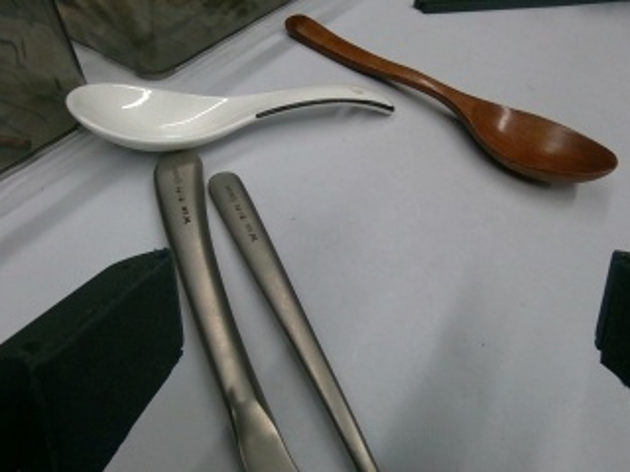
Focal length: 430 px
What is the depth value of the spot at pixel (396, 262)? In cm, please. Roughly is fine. The depth is 16 centimetres.
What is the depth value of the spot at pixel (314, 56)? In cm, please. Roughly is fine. The depth is 23 centimetres.
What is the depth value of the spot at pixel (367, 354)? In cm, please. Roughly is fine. The depth is 13 centimetres.
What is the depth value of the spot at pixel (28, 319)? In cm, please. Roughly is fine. The depth is 14 centimetres.
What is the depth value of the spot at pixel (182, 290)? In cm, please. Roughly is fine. The depth is 14 centimetres.
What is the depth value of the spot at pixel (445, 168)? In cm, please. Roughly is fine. The depth is 19 centimetres.
